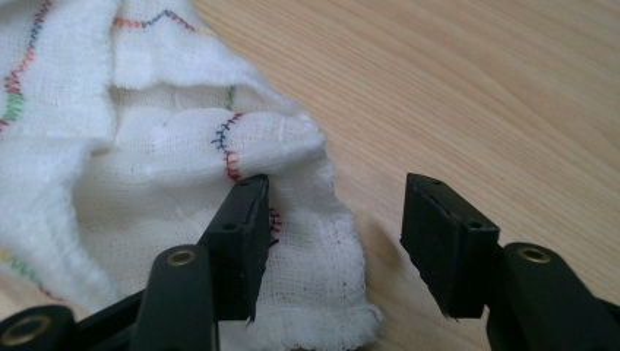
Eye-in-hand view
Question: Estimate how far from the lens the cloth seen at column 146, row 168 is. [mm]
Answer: 92 millimeters

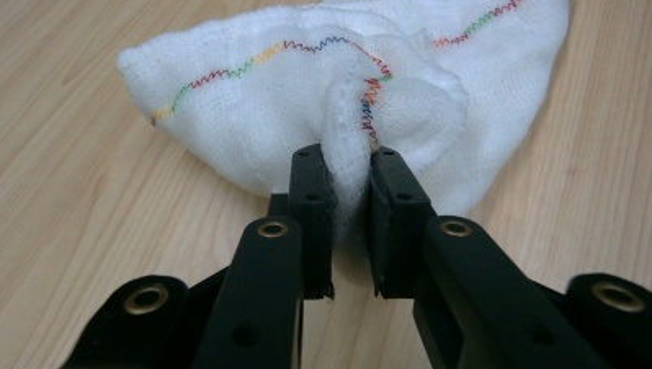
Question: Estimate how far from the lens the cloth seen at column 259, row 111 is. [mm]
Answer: 125 millimeters

